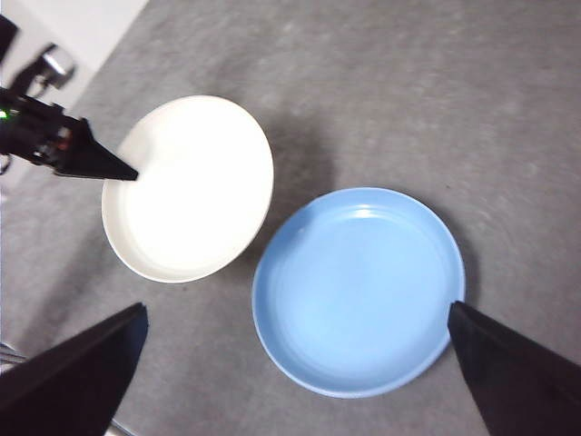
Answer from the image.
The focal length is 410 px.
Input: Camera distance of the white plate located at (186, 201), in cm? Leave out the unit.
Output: 45.2
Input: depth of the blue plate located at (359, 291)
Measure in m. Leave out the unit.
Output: 0.392
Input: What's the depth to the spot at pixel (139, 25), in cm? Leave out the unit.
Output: 85.7
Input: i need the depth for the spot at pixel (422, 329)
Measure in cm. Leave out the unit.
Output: 35.3
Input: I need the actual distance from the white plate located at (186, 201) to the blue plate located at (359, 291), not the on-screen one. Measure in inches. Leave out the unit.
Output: 8.3
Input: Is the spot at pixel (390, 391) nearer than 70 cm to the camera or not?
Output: yes
